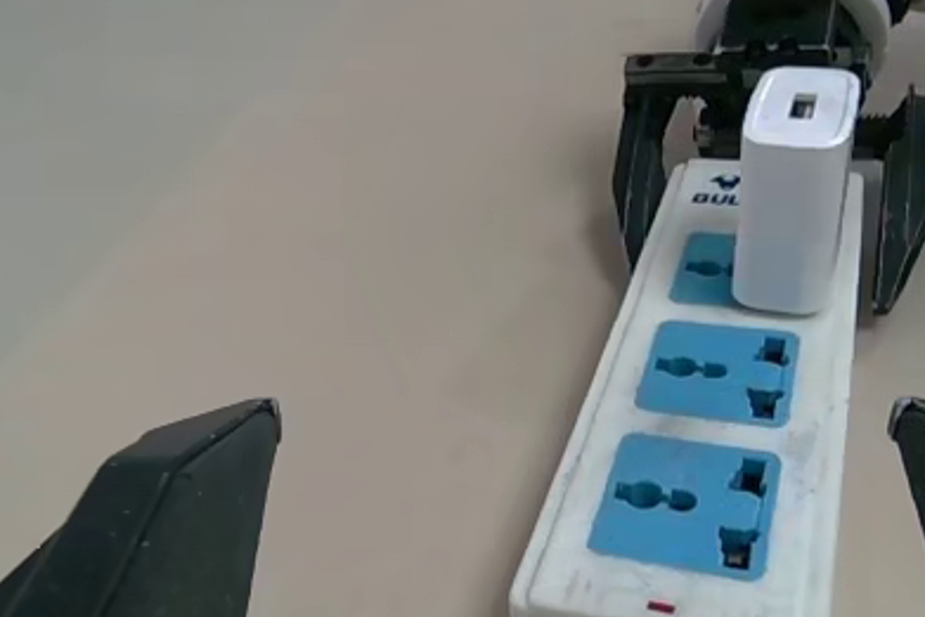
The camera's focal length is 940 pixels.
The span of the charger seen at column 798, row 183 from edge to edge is 2 centimeters.
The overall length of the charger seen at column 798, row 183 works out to 6 centimeters.
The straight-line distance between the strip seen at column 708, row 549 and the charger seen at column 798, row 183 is 9 centimeters.
